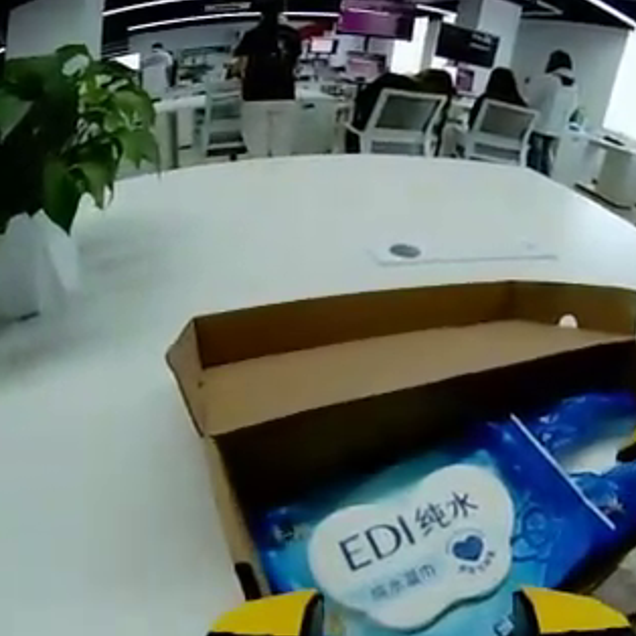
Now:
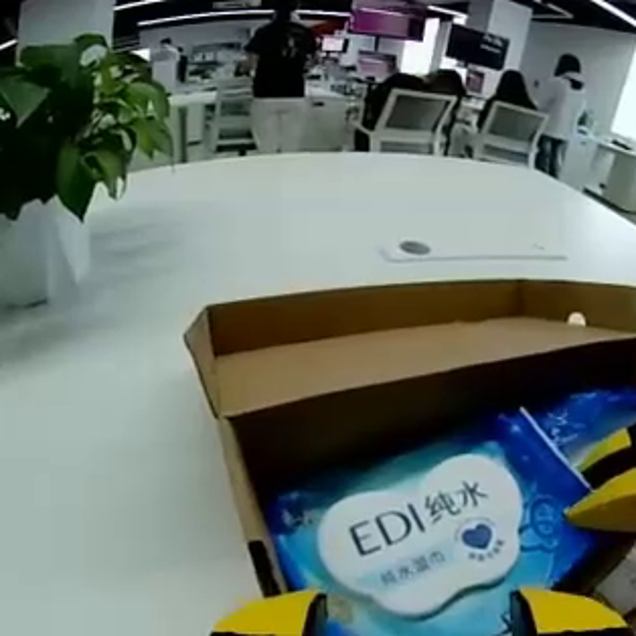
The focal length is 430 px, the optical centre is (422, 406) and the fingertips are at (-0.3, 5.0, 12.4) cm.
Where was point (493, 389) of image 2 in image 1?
[483, 397]
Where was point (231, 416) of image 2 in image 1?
[217, 435]
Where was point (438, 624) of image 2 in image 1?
out of view
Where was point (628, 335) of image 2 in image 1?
[621, 337]
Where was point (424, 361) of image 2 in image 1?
[413, 371]
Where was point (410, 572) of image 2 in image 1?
[400, 585]
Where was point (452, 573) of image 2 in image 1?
[443, 586]
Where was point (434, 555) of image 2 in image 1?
[424, 569]
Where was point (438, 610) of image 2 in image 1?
[429, 624]
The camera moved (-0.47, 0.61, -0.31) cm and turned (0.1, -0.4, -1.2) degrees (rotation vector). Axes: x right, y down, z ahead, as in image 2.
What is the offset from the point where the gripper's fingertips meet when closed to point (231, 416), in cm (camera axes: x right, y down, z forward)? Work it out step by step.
Match in image 1: (217, 435)
Lens distortion: too large to triangulate
Depth by eye ≈ 17.2 cm
Right of the camera ≈ -8.2 cm
Down from the camera ≈ 0.4 cm
From the fingertips = (right, down, depth) - fingertips = (-8.2, 0.4, 17.2) - (-0.3, 5.0, 12.4) = (-7.9, -4.6, 4.8) cm
Between the fingers? no
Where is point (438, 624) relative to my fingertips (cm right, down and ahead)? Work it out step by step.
Match in image 1: out of view, so can't triangulate
Depth by eye ≈ 18.3 cm
Right of the camera ≈ 0.8 cm
Down from the camera ≈ 10.3 cm
From the fingertips = (right, down, depth) - fingertips = (0.8, 10.3, 18.3) - (-0.3, 5.0, 12.4) = (1.1, 5.3, 5.9) cm
Between the fingers? no
